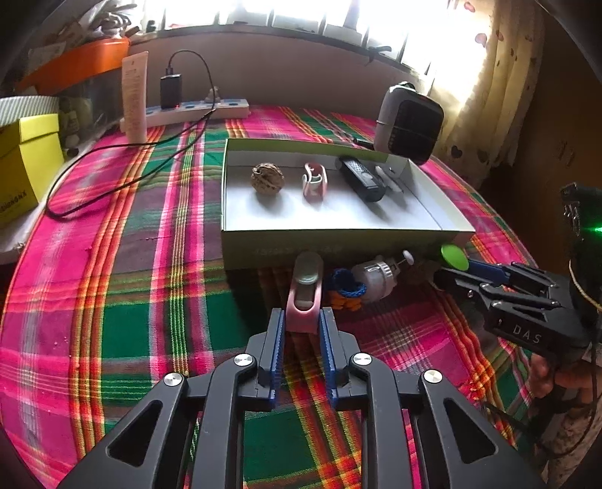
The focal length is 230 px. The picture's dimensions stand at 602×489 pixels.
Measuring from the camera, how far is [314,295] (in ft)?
0.41

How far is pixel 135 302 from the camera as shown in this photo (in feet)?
0.40

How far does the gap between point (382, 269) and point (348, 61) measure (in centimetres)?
65.4

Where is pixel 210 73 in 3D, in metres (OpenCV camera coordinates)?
(-0.225, -0.453, 0.411)

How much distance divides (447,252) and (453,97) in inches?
30.42

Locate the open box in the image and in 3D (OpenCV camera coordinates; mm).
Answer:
(339, 246), at (26, -6, 157)

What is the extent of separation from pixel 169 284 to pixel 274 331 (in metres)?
0.09

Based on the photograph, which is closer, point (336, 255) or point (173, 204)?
point (336, 255)

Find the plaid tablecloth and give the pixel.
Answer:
[113, 263]

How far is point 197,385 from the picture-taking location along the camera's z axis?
6.6cm

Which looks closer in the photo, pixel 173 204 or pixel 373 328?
pixel 373 328

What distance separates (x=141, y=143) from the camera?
0.837 feet

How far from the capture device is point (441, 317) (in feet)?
0.52

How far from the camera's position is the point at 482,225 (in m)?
0.29

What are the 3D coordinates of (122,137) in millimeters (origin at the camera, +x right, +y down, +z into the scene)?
(-313, -207, 277)

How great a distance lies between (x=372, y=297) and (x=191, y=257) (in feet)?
0.42

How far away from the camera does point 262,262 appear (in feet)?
0.50

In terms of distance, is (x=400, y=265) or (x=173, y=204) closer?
(x=400, y=265)

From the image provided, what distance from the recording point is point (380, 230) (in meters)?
0.15
